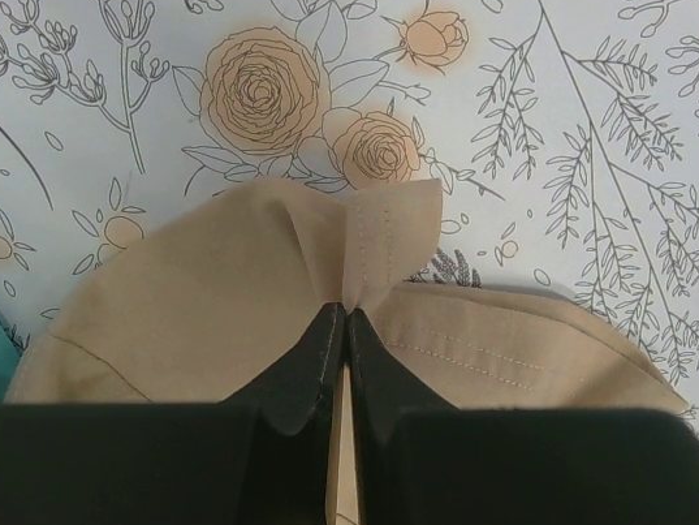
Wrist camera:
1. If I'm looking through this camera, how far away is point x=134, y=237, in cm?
Approximately 17.0 cm.
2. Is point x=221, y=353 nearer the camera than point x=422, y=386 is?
No.
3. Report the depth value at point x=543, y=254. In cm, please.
Approximately 17.8 cm.
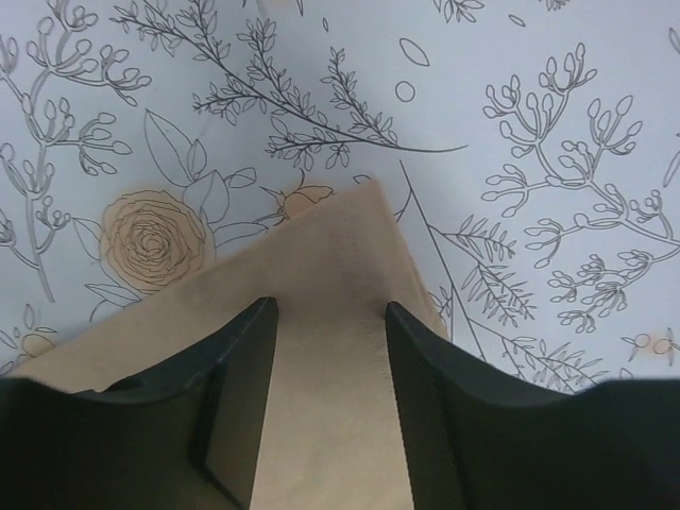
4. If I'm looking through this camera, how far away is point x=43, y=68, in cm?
Approximately 12.6 cm.
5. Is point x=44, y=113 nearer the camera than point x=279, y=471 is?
Yes.
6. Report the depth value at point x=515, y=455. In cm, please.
Approximately 5.2 cm.
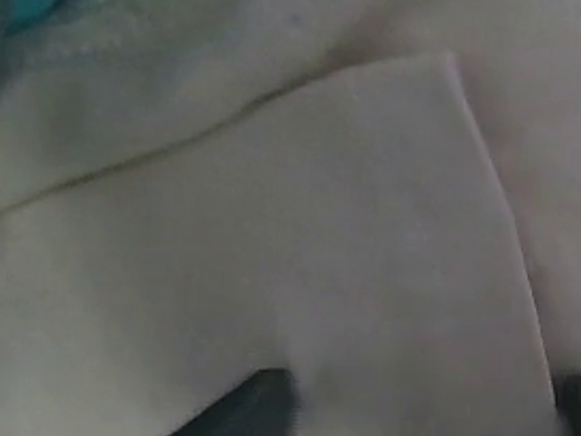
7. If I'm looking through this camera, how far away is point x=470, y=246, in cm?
Approximately 13.2 cm.
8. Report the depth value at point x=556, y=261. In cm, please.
Approximately 13.3 cm.
